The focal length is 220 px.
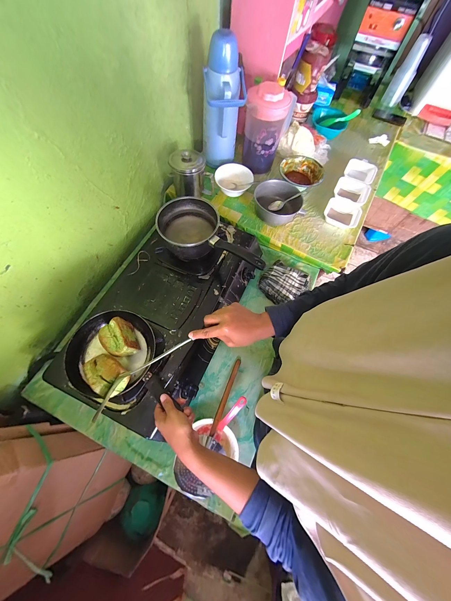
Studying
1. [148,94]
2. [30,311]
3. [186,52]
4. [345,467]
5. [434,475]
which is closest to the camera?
[434,475]

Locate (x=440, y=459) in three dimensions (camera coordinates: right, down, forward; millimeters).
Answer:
(124, 91, 128)

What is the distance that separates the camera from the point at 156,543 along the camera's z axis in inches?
40.48

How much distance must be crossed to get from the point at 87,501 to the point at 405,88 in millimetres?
2477

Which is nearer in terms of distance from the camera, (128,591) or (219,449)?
(219,449)

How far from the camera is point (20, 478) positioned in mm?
482

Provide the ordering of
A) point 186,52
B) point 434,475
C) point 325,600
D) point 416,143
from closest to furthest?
1. point 434,475
2. point 325,600
3. point 186,52
4. point 416,143

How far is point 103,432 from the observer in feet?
2.113

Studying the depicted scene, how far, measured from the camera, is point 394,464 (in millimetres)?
150

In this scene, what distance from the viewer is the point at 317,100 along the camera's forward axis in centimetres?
117.6

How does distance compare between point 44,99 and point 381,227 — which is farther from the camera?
point 381,227

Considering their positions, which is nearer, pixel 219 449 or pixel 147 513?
pixel 219 449

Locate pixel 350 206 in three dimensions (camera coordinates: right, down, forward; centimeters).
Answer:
(51.0, -38.5, 90.9)

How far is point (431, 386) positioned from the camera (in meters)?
0.144

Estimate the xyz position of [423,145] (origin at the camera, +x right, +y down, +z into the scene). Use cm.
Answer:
(106.6, -83.4, 120.0)

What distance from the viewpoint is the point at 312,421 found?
24.9 cm

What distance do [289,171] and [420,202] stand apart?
3.186ft

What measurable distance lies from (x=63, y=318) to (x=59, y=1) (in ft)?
2.373

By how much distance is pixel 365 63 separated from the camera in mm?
1186

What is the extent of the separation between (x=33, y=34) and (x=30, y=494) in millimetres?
946

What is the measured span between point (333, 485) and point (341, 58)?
72.68 inches

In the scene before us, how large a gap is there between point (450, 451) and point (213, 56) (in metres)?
1.038

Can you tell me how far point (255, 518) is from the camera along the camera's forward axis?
33.0cm
